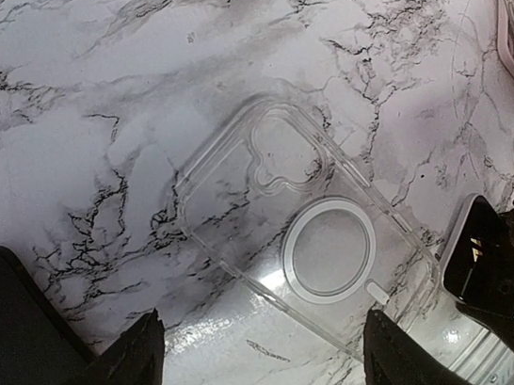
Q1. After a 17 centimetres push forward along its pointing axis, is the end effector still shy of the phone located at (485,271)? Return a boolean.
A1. False

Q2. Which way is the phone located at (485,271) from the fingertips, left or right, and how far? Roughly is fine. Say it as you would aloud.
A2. Right sixteen centimetres

